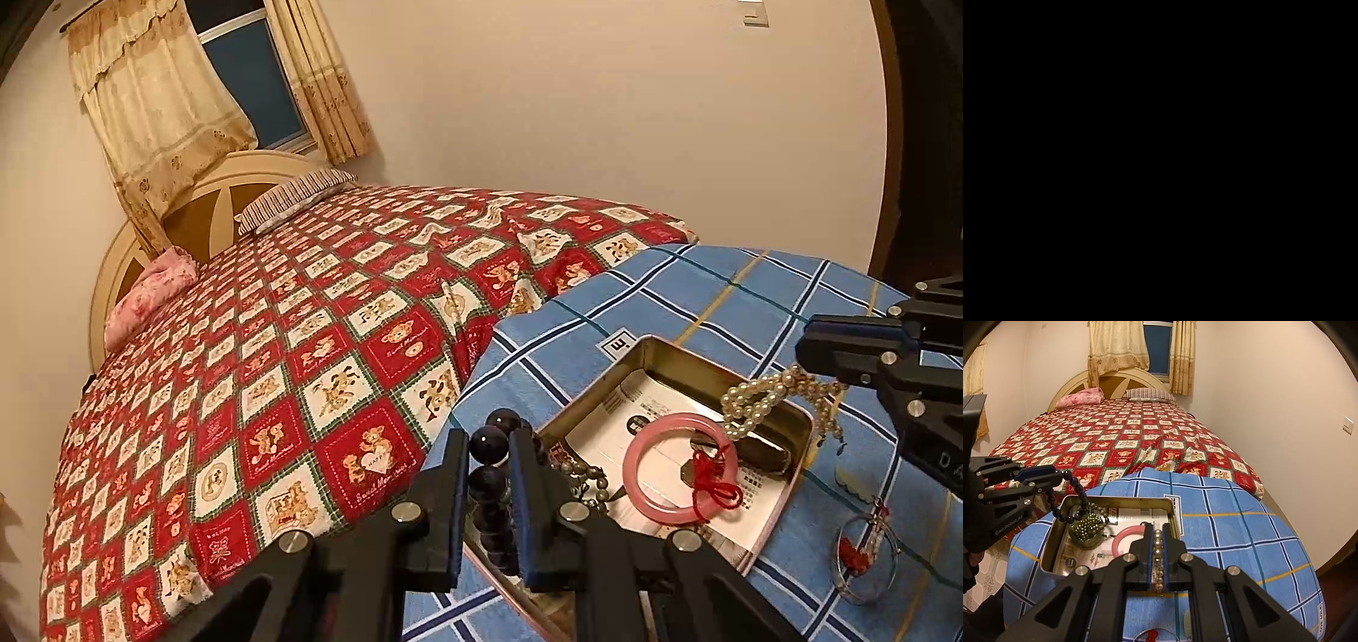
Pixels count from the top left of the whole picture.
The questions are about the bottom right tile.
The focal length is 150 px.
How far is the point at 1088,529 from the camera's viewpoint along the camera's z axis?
21.7 centimetres

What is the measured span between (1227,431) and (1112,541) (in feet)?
6.577

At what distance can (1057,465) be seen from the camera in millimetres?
419

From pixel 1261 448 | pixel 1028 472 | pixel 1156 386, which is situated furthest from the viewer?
pixel 1156 386

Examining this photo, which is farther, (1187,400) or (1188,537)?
(1187,400)

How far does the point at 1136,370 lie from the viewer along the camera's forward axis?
1.671 m

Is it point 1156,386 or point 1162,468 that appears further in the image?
point 1156,386

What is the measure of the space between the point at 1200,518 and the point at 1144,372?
2151 mm

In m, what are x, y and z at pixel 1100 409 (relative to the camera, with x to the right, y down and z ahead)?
(-0.551, -0.688, 1.249)

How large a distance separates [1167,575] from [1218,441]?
2.673 ft

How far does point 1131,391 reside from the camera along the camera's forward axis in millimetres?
1683

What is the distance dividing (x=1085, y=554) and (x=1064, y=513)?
8.6cm

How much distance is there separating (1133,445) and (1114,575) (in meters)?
0.504

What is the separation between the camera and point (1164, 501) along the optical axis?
0.273 meters

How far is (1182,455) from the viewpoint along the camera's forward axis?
46.7 centimetres

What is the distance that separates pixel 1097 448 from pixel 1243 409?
5.388 feet

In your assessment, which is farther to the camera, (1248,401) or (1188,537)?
(1248,401)

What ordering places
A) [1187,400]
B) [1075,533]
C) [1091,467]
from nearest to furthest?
[1075,533] → [1091,467] → [1187,400]

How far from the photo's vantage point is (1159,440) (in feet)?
1.867

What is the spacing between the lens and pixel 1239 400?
145.2 cm

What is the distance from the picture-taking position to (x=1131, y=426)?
2.609 ft

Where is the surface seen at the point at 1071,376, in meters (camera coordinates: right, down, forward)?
(-1.232, -1.503, 1.498)

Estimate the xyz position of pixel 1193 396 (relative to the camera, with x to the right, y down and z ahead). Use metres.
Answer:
(0.507, -1.290, 2.038)
